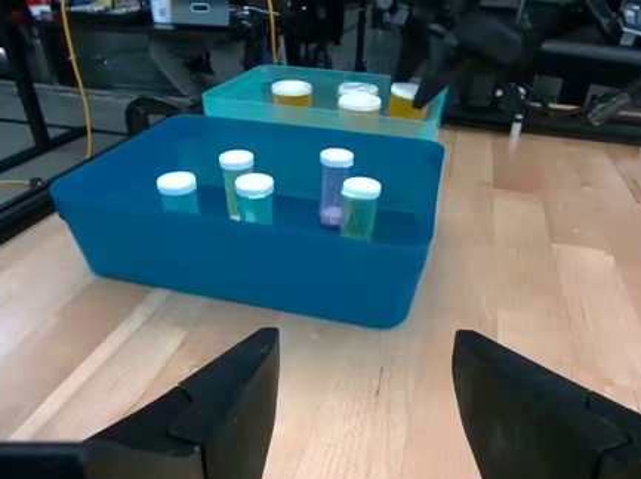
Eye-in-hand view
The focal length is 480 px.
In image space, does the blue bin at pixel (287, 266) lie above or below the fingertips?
above
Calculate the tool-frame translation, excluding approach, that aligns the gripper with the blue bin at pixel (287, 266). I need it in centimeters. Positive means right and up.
(-3.3, -4.4)
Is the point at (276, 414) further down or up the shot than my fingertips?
down
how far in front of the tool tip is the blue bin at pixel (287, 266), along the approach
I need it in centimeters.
18.6
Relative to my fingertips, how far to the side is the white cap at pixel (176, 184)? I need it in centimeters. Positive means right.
-11.5
